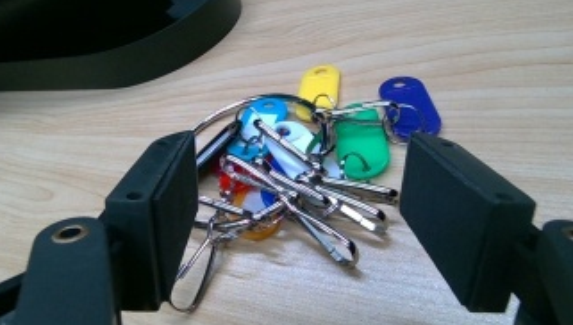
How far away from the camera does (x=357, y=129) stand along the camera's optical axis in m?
0.179

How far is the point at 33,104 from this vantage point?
289 millimetres

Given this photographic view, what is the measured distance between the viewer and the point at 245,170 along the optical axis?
16.0 centimetres

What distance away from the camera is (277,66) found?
0.783 ft

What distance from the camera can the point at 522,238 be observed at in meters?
0.073

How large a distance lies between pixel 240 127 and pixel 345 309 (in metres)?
0.090

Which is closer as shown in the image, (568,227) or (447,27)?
(568,227)

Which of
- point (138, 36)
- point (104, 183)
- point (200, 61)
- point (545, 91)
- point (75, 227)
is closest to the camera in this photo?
point (75, 227)

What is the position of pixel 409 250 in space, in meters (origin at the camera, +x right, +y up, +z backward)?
(0.043, -0.031, -0.141)

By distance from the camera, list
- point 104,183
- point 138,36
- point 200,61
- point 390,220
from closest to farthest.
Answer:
point 390,220 < point 104,183 < point 200,61 < point 138,36

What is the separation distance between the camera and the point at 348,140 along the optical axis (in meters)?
0.176

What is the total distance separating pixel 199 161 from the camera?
178 mm

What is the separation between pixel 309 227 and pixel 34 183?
0.572ft

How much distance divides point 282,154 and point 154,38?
143 mm

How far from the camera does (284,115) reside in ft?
0.630

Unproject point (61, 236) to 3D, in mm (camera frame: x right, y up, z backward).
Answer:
(-39, -13, -65)

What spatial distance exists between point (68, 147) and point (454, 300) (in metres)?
0.226

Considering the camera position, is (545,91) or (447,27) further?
(447,27)

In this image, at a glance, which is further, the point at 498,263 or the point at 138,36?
the point at 138,36

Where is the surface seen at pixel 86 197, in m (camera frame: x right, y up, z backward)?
(-0.106, -0.018, -0.201)

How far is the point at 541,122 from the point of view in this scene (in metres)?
0.163

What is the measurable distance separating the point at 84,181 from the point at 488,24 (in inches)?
9.44

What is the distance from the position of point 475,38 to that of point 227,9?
6.57 inches
